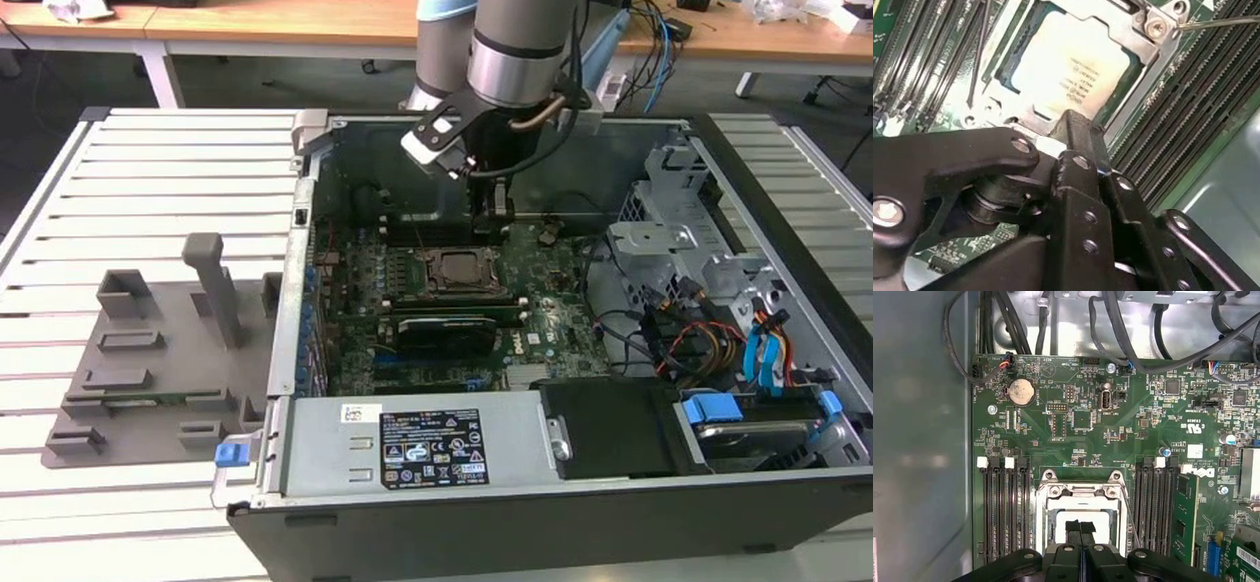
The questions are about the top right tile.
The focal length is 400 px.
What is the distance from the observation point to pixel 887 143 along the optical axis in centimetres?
8.5

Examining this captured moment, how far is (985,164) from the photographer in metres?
0.099

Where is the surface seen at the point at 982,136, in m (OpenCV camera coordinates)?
(-0.023, -0.002, 0.108)

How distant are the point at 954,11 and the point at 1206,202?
0.153 m

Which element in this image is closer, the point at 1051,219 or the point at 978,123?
the point at 1051,219

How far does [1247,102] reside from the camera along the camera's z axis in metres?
0.202

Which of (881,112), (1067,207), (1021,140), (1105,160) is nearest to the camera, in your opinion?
(1067,207)

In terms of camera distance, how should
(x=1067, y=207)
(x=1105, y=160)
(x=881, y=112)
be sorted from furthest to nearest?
(x=881, y=112), (x=1105, y=160), (x=1067, y=207)

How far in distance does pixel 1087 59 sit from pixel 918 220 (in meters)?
0.128

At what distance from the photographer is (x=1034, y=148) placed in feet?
0.401

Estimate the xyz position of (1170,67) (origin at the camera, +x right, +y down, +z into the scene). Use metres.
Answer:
(0.049, -0.037, 0.192)

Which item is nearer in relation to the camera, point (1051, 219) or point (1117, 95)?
point (1051, 219)

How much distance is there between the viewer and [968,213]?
10.7cm

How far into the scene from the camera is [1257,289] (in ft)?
0.341

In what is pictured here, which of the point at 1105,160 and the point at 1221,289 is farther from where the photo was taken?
the point at 1105,160

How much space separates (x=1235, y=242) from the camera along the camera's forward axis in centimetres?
17.7

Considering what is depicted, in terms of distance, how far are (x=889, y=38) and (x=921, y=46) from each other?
14 millimetres

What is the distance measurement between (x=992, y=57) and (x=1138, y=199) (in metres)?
0.100

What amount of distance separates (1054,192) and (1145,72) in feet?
0.343

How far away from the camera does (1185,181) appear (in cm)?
21.9

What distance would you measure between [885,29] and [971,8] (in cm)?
3.8

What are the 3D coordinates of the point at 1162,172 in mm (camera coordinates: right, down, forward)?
(51, 15, 215)

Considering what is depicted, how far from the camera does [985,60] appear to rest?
18.4 centimetres
